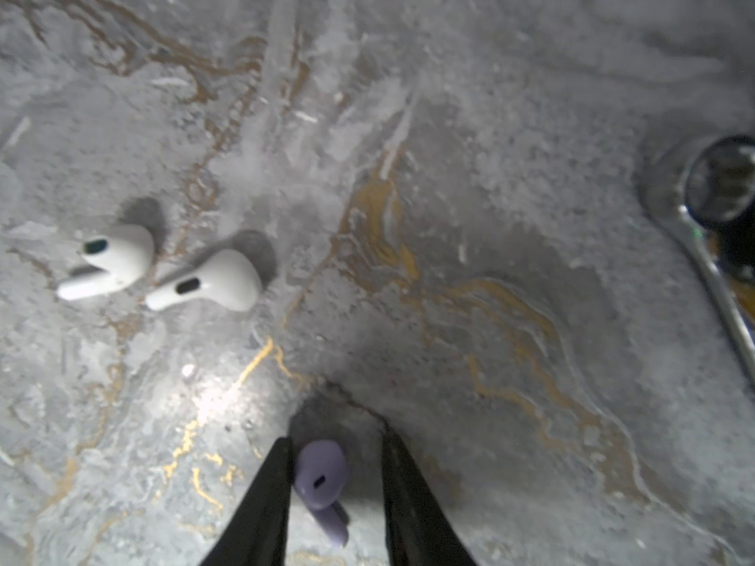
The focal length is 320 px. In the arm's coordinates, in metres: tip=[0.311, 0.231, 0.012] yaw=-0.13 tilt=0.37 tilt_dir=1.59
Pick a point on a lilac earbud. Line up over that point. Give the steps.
Lilac earbud: at (320, 480)
Where the gripper would land: (333, 455)
Gap right in the image ≈ -0.003 m
Gap up in the image ≈ -0.004 m
Image right, in the arm's axes = (cos(yaw), sin(yaw)) = (cos(-0.13), sin(-0.13)) = (0.992, -0.130)
Image up, in the arm's axes = (-sin(yaw), cos(yaw)) = (0.130, 0.992)
Move = gap right · image right + gap up · image up = -0.003 · (0.992, -0.130) + (-0.004) · (0.130, 0.992) = (-0.003, -0.004) m
Target = tip + move = (0.311, 0.231) + (-0.003, -0.004) = (0.308, 0.227) m
Length of the move = √((-0.003)² + (-0.004)²) = 0.005 m
Lined up to begin with (within 0.02 m)? 0.005 < 0.02, so yes
